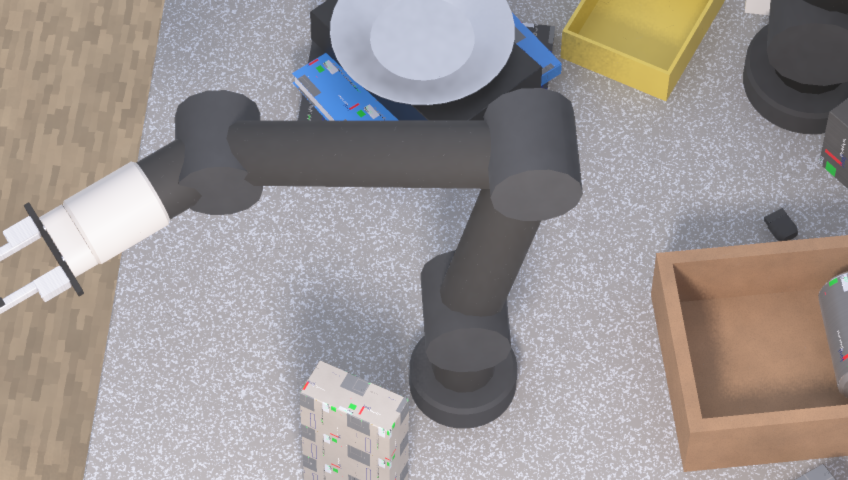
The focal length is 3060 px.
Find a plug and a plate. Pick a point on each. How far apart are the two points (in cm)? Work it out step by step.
Plug: at (781, 225), depth ~ 304.0 cm
Plate: at (422, 46), depth ~ 307.4 cm
Gap in the image plane ~ 39.9 cm
Depth gap = 307.4 - 304.0 = 3.4 cm
Straight-line distance = sqrt(gap in the image plane**2 + depth gap**2) = sqrt(39.9**2 + 3.4**2) = 40.0 cm
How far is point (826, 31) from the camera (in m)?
2.988
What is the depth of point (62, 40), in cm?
414.3
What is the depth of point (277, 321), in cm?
298.9
